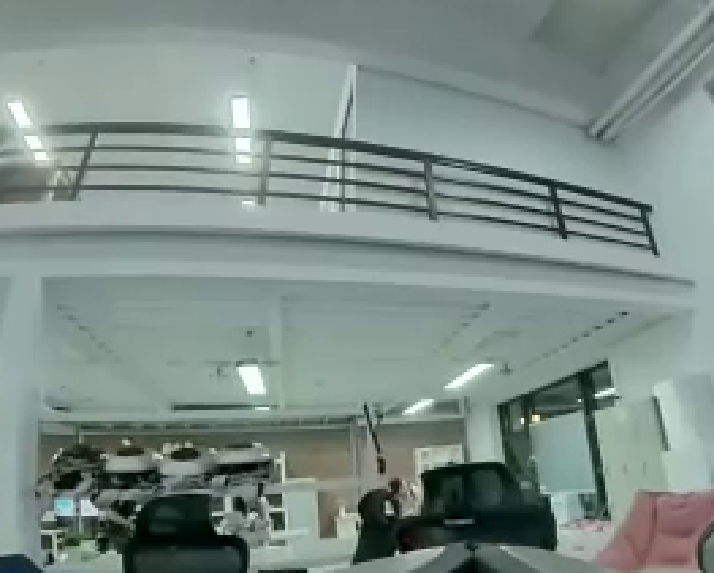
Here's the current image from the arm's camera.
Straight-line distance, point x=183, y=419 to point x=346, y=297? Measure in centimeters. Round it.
Close to 144 centimeters.
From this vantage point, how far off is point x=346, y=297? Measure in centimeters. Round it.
Around 304 centimeters.
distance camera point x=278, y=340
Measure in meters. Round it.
It's 3.93 meters away.
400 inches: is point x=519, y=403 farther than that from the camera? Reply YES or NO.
NO
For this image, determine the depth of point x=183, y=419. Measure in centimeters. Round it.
277 centimeters from the camera.
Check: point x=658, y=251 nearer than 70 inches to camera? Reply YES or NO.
NO
